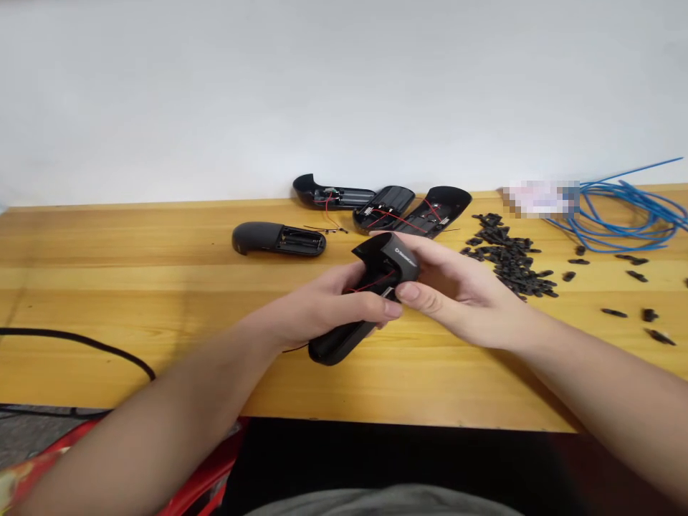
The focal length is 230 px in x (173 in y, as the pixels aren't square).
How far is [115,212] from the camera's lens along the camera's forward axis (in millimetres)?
388

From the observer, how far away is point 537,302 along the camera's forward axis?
0.280 m

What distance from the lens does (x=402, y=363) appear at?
239mm

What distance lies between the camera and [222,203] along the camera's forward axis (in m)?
0.400

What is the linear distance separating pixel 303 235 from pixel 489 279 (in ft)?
0.796

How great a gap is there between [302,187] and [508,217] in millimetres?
318

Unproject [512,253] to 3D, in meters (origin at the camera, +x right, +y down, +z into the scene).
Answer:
(0.223, -0.008, 0.320)

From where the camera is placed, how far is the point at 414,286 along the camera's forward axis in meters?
0.153

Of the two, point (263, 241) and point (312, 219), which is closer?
point (263, 241)

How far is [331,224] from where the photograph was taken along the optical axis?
1.204 feet

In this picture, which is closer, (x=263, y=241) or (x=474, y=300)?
(x=474, y=300)

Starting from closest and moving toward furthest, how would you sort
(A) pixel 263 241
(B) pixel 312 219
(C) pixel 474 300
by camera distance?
1. (C) pixel 474 300
2. (A) pixel 263 241
3. (B) pixel 312 219

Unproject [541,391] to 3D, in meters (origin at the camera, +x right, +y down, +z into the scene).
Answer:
(0.181, 0.163, 0.221)

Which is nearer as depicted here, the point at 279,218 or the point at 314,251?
the point at 314,251

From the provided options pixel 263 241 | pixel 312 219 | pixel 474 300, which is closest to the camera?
pixel 474 300

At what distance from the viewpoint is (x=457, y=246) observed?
0.333 meters

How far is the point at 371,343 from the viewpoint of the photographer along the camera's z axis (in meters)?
0.250

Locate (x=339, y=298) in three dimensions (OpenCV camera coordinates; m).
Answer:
(-0.003, 0.035, 0.147)

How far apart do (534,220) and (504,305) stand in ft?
0.926

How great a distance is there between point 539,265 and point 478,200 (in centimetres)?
16.6

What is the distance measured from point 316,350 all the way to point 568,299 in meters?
0.302

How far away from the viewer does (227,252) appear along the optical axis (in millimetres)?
339

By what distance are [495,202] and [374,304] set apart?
372mm
